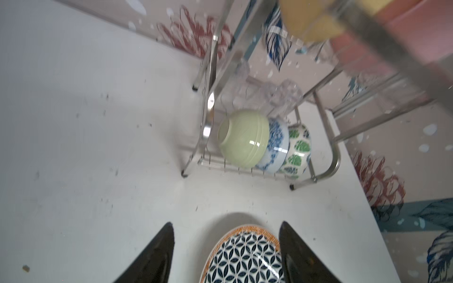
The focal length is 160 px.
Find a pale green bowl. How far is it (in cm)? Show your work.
Location: (243, 135)
Endpoints: (235, 165), (250, 110)
Apparent size = sqrt((250 - 235)^2 + (165 - 110)^2) = 57 px
Physical size ≈ 10.0 cm
Distance = focal length * physical size / apparent size = 160 * 10.0 / 57 = 28.1 cm
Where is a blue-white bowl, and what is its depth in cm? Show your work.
Location: (269, 164)
Endpoints: (268, 172), (282, 120)
Apparent size = sqrt((282 - 268)^2 + (172 - 120)^2) = 54 px
Physical size ≈ 10.1 cm
Distance = focal length * physical size / apparent size = 160 * 10.1 / 54 = 29.9 cm
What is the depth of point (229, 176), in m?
0.382
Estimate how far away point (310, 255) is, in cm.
6.8
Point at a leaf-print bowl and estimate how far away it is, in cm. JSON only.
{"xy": [293, 168], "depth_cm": 33.1}
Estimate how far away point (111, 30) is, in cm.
40.3
